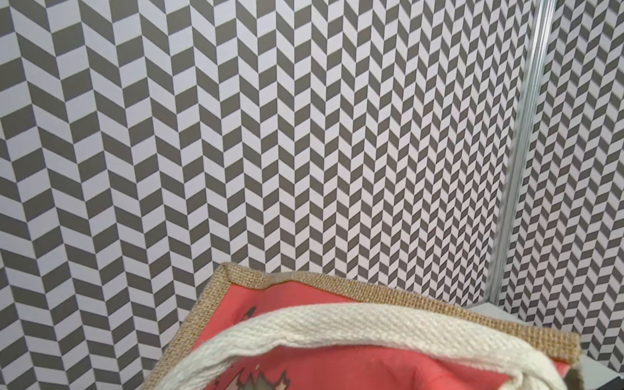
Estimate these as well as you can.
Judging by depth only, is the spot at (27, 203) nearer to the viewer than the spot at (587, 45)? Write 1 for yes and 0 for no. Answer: 1
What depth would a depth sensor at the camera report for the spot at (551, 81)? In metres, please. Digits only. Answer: 0.729
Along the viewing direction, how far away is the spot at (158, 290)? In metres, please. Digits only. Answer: 0.541
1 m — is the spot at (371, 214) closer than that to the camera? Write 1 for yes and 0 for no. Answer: 1
